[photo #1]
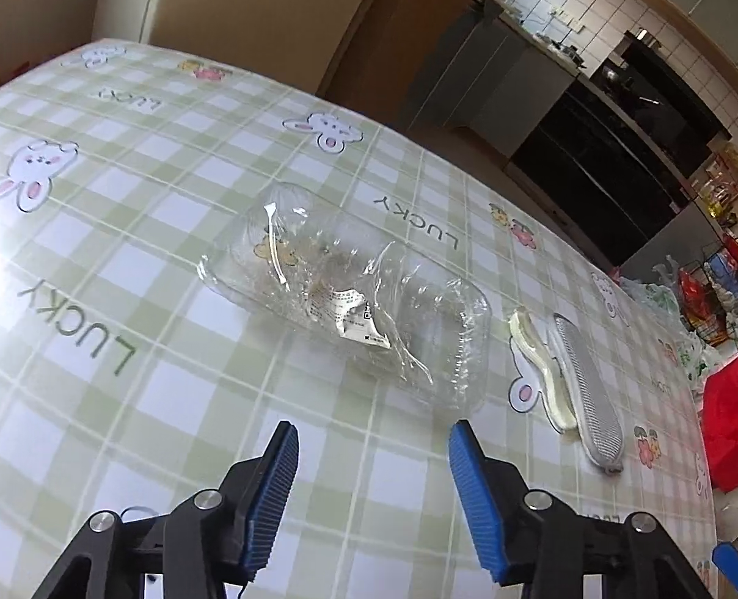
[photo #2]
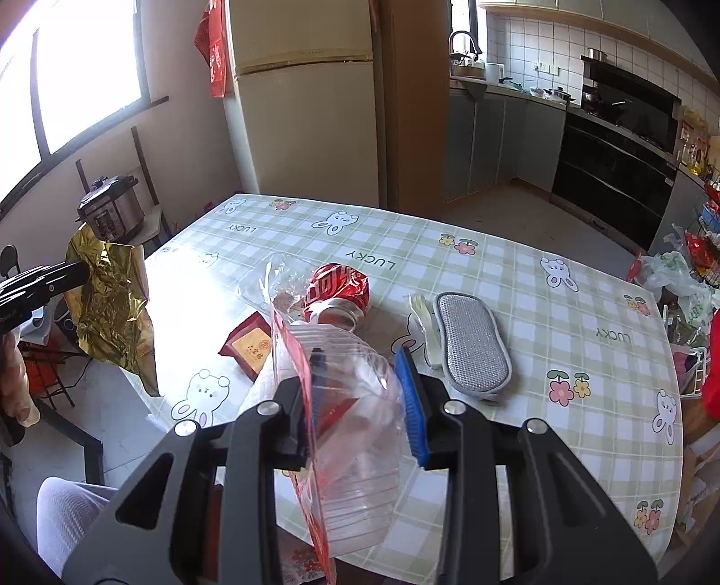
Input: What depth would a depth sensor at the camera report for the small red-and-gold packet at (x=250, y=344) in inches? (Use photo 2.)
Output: 12.9 inches
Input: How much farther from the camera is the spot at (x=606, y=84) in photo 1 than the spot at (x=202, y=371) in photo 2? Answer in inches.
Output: 48.7 inches
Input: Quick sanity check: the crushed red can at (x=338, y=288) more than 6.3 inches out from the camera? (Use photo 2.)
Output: Yes
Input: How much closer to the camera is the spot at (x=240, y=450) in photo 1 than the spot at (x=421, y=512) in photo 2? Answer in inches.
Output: 1.2 inches
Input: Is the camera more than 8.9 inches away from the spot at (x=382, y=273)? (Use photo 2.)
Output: Yes
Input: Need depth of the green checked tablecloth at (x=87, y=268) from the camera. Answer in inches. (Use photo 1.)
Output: 7.3 inches
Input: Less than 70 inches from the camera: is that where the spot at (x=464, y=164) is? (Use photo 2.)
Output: Yes
